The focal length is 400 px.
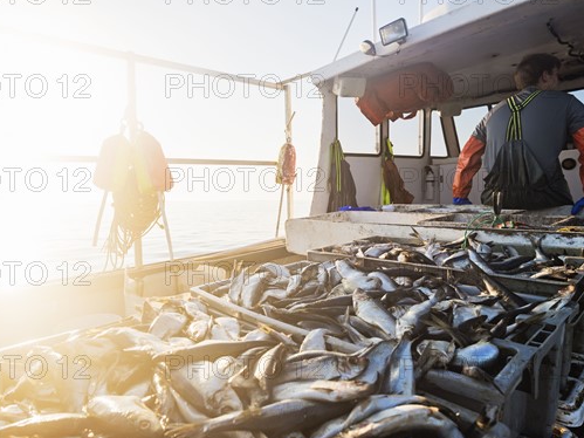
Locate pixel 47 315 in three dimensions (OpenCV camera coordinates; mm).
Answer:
(-2614, 1031, 4182)

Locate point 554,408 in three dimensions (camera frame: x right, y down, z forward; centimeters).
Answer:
(115, 83, 179)

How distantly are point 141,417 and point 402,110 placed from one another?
721cm

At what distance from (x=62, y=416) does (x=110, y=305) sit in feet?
10.8

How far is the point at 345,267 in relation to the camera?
3138 millimetres

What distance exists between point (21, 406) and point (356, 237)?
11.2 ft

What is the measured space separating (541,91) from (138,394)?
5136mm

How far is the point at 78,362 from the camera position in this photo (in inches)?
78.5

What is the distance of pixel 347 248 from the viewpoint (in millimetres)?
3870

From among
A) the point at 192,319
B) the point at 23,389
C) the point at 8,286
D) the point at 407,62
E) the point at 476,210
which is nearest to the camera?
the point at 23,389

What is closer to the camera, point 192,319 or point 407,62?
point 192,319

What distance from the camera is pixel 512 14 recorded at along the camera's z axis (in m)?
4.93

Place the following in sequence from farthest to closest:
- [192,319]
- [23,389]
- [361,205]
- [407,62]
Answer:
1. [361,205]
2. [407,62]
3. [192,319]
4. [23,389]

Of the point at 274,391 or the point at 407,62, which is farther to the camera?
the point at 407,62

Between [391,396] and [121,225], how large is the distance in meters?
4.62

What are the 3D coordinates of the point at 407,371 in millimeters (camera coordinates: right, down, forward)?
(478, 632, 1670)

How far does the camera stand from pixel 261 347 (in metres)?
2.03

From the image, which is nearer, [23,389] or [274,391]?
[274,391]

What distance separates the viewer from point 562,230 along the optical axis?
11.7ft

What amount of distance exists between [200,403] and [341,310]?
110 centimetres

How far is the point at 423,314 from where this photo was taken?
7.31ft

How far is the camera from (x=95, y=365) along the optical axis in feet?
6.57

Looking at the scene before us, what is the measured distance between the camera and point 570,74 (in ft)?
24.0
